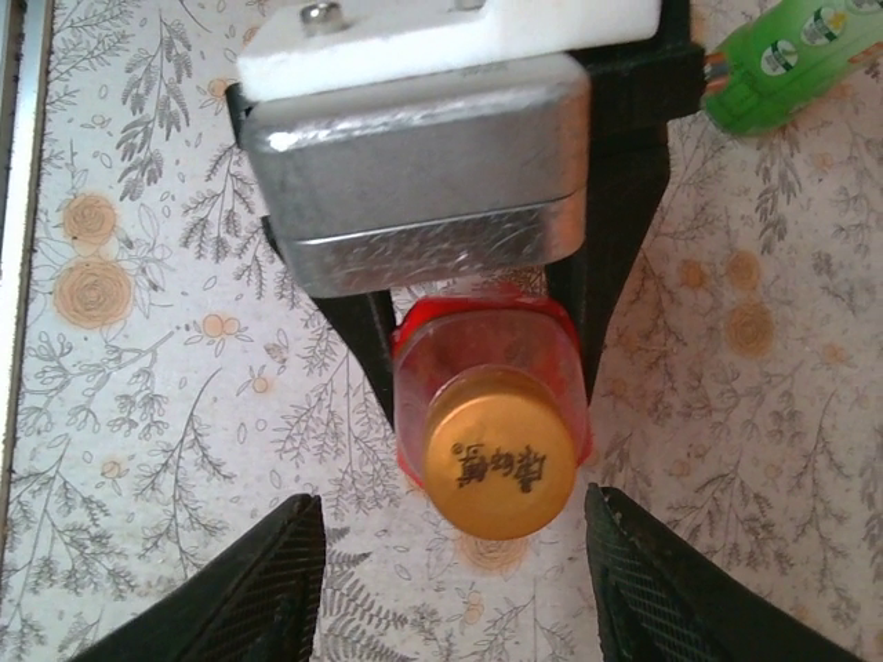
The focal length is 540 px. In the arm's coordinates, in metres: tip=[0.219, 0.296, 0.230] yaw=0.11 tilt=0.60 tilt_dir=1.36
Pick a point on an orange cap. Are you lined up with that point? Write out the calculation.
Orange cap: at (497, 462)
Going straight down, the gripper lands at: (454, 515)
Offset right in the image: about 0.007 m
Offset up in the image: about 0.009 m
Image right, in the arm's axes = (cos(yaw), sin(yaw)) = (cos(0.11), sin(0.11)) = (0.994, 0.110)
Image up, in the arm's axes = (-sin(yaw), cos(yaw)) = (-0.110, 0.994)
Move = offset right * image right + offset up * image up = 0.007 * (0.994, 0.110) + 0.009 * (-0.110, 0.994) = (0.006, 0.010) m
Goal = tip + move = (0.219, 0.296) + (0.006, 0.010) = (0.225, 0.306) m
Distance to move = sqrt(0.006^2 + 0.010^2) = 0.012 m
Lined up (within 0.02 m)? 0.012 < 0.02, so yes
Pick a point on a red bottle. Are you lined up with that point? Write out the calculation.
Red bottle: at (483, 345)
Going straight down, the gripper lands at: (454, 515)
Offset right in the image: about 0.018 m
Offset up in the image: about 0.033 m
Image right, in the arm's axes = (cos(yaw), sin(yaw)) = (cos(0.11), sin(0.11)) = (0.994, 0.110)
Image up, in the arm's axes = (-sin(yaw), cos(yaw)) = (-0.110, 0.994)
Move = offset right * image right + offset up * image up = 0.018 * (0.994, 0.110) + 0.033 * (-0.110, 0.994) = (0.014, 0.035) m
Goal = tip + move = (0.219, 0.296) + (0.014, 0.035) = (0.233, 0.331) m
Distance to move = sqrt(0.014^2 + 0.035^2) = 0.038 m
Lined up (within 0.02 m)? 0.038 >= 0.02, so no
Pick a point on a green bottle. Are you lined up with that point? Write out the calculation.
Green bottle: at (780, 62)
Going straight down, the gripper lands at: (454, 515)
Offset right in the image: about 0.227 m
Offset up in the image: about 0.204 m
Image right, in the arm's axes = (cos(yaw), sin(yaw)) = (cos(0.11), sin(0.11)) = (0.994, 0.110)
Image up, in the arm's axes = (-sin(yaw), cos(yaw)) = (-0.110, 0.994)
Move = offset right * image right + offset up * image up = 0.227 * (0.994, 0.110) + 0.204 * (-0.110, 0.994) = (0.203, 0.228) m
Goal = tip + move = (0.219, 0.296) + (0.203, 0.228) = (0.422, 0.524) m
Distance to move = sqrt(0.203^2 + 0.228^2) = 0.305 m
Lined up (within 0.02 m)? 0.305 >= 0.02, so no
